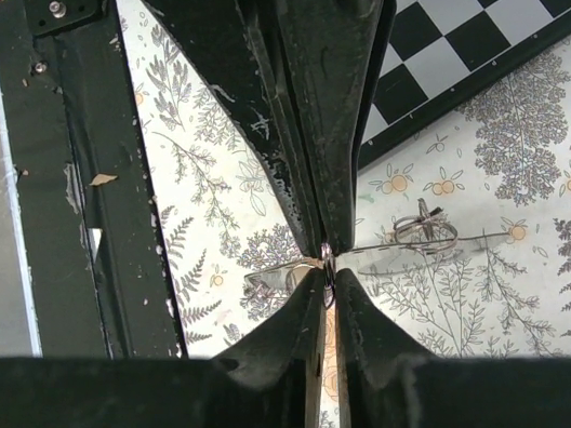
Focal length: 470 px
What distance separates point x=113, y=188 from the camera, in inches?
~16.2 in.
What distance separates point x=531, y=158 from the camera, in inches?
~13.1 in.
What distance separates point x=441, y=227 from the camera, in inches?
~13.4 in.
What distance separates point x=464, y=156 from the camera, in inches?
~13.5 in.
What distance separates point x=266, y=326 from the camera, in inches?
~3.9 in.
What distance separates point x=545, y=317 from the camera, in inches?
~12.4 in.
